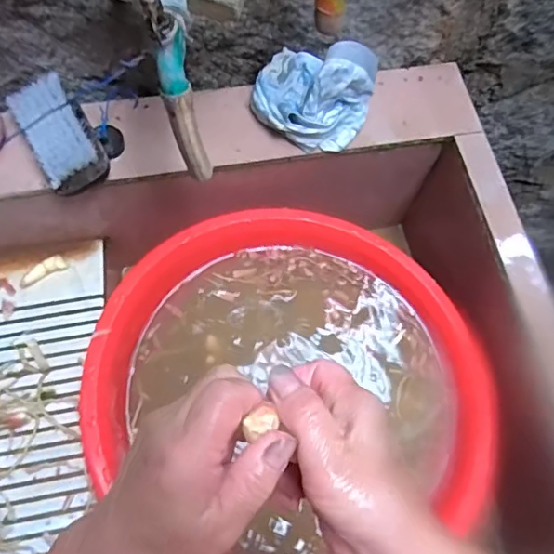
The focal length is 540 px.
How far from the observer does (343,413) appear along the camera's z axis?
280mm

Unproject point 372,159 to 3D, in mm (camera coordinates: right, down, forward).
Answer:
(105, -130, 601)

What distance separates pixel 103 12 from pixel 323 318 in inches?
14.88

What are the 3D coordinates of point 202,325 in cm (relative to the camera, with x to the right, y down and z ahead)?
(-8.3, 5.4, 60.3)

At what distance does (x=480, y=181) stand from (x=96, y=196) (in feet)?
1.33

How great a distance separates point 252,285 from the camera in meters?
0.62

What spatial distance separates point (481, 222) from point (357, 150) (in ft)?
0.49

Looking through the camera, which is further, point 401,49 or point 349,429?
point 401,49

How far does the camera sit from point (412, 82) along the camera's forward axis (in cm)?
61.8

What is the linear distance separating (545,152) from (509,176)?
0.06 m

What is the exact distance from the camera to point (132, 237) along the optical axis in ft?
2.19

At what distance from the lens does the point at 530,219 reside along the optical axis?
1.04m

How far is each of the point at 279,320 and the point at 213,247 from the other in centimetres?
11.1

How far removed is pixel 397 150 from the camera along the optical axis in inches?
23.42

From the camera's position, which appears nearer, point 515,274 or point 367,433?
point 367,433

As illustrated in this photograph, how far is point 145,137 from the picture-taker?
56.4 centimetres

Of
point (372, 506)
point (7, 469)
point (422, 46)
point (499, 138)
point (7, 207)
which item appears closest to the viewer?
point (372, 506)

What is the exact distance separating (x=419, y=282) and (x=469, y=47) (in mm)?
287

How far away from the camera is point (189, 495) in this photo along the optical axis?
0.24 m

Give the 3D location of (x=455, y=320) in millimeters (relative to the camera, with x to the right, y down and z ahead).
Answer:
(193, 47, 590)

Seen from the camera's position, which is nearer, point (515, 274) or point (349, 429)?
point (349, 429)

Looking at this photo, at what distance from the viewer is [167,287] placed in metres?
0.59

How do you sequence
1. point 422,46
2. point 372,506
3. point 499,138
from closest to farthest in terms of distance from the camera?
point 372,506 < point 422,46 < point 499,138
